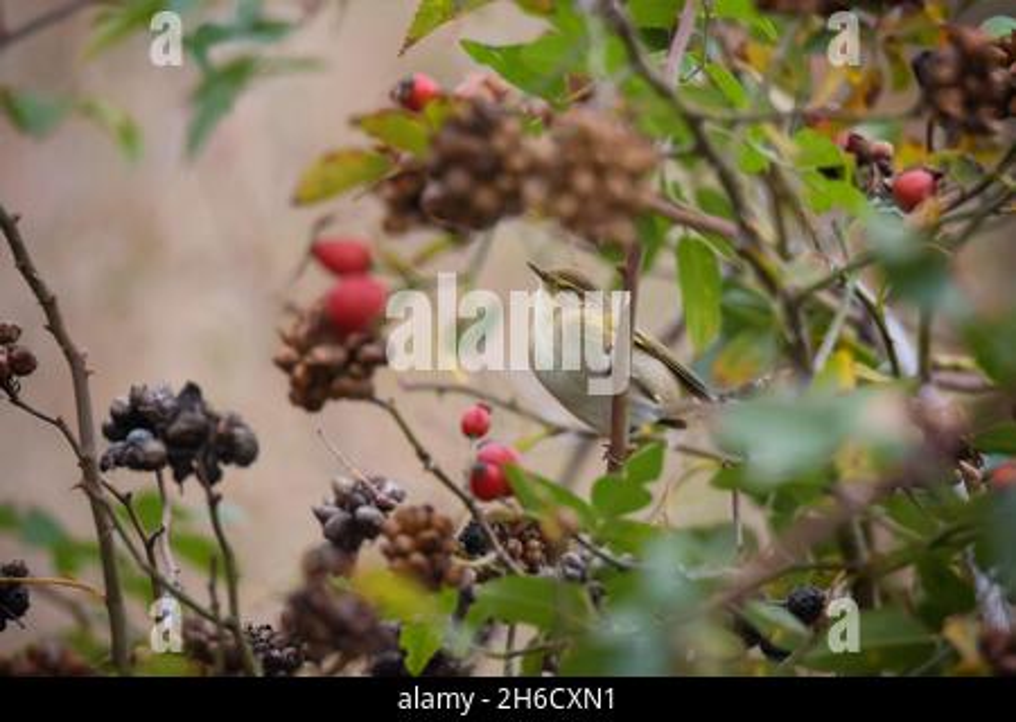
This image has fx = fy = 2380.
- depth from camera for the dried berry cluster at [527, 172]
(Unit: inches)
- 30.8 inches
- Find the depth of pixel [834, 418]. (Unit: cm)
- 74.0 centimeters
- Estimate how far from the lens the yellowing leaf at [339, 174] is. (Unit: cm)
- 85.0 centimeters
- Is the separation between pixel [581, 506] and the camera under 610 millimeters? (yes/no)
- no
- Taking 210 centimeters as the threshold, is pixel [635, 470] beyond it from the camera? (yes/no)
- no
